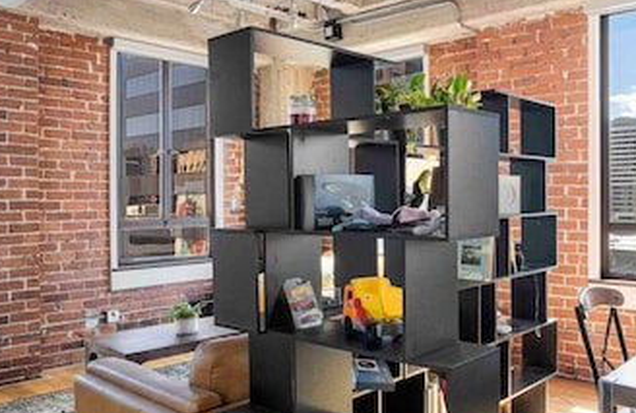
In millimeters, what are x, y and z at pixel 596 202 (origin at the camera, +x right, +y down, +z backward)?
(2052, -28, -4355)

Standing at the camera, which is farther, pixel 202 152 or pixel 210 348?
pixel 202 152

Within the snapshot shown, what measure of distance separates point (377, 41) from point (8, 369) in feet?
12.9

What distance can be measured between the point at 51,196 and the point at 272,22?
254 cm

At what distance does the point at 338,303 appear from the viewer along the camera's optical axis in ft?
8.57

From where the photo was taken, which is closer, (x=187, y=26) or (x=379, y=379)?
(x=379, y=379)

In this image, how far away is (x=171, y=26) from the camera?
583cm

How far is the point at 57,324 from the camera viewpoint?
5.49 meters

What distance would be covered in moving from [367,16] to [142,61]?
2.20 m

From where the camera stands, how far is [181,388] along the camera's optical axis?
253cm

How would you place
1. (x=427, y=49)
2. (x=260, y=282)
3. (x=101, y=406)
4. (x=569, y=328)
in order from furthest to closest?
1. (x=427, y=49)
2. (x=569, y=328)
3. (x=101, y=406)
4. (x=260, y=282)

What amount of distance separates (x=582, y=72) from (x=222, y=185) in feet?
12.0

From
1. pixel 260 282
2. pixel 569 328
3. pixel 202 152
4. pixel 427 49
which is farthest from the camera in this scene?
pixel 202 152

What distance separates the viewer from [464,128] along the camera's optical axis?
1.83 meters

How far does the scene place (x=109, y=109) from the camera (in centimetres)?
574

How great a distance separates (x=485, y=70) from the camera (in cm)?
497

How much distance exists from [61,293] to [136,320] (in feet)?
2.32

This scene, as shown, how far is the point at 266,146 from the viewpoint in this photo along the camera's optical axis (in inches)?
93.1

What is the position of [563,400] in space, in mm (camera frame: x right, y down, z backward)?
(1689, 1335, -4118)

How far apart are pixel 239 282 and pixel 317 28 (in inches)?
168

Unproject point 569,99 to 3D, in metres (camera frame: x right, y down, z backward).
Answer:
(1.89, -0.81, -4.46)

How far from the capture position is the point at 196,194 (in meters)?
6.45

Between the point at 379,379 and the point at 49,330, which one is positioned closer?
the point at 379,379
